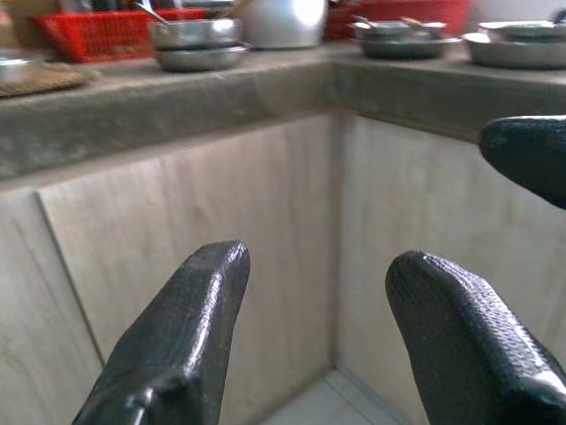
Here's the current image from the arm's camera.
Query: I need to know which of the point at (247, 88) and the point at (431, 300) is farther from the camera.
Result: the point at (247, 88)
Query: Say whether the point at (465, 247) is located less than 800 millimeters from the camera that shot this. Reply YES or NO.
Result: YES
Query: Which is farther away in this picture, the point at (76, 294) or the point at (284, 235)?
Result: the point at (284, 235)
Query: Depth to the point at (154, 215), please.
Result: 576 millimeters
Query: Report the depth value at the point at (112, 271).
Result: 566 millimeters
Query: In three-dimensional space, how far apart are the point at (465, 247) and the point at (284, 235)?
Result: 311 millimeters
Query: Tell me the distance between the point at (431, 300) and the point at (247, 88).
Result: 565 millimeters
